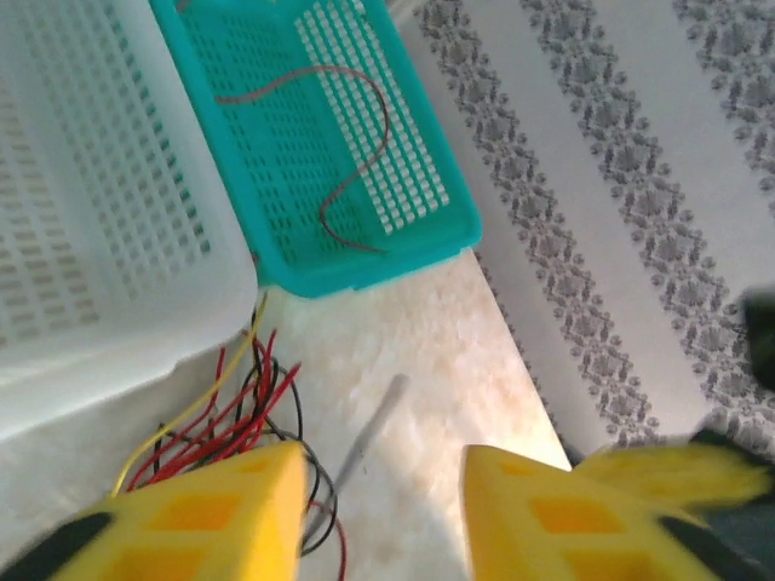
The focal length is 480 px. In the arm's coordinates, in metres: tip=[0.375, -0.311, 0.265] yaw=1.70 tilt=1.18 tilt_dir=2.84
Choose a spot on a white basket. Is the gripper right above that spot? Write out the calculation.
White basket: at (127, 277)
Where the gripper would land: (49, 533)
Offset right in the picture ≈ -0.008 m, ignoring height (the point only appears right of the landing spot because of the viewpoint)
Offset up in the picture ≈ 0.139 m
Picture right, in the arm's axes = (cos(yaw), sin(yaw)) = (cos(1.70), sin(1.70)) = (-0.129, 0.992)
Picture up, in the arm's axes = (-sin(yaw), cos(yaw)) = (-0.992, -0.129)
Move = offset right × picture right + offset up × picture up = -0.008 × (-0.129, 0.992) + 0.139 × (-0.992, -0.129) = (-0.137, -0.026) m
New position = tip + move = (0.375, -0.311) + (-0.137, -0.026) = (0.238, -0.337) m
Length of the move = √((-0.137)² + (-0.026)²) = 0.139 m
Lined up (within 0.02 m)? 0.139 ≥ 0.02, so no
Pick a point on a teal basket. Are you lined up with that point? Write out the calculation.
Teal basket: at (283, 148)
Where the gripper would land: (49, 533)
Offset right in the picture ≈ 0.087 m
Offset up in the picture ≈ 0.333 m
Picture right, in the arm's axes = (cos(yaw), sin(yaw)) = (cos(1.70), sin(1.70)) = (-0.129, 0.992)
Picture up, in the arm's axes = (-sin(yaw), cos(yaw)) = (-0.992, -0.129)
Move = offset right × picture right + offset up × picture up = 0.087 × (-0.129, 0.992) + 0.333 × (-0.992, -0.129) = (-0.342, 0.043) m
New position = tip + move = (0.375, -0.311) + (-0.342, 0.043) = (0.033, -0.268) m
Length of the move = √((-0.342)² + 0.043²) = 0.345 m
Lined up (within 0.02 m)? 0.345 ≥ 0.02, so no
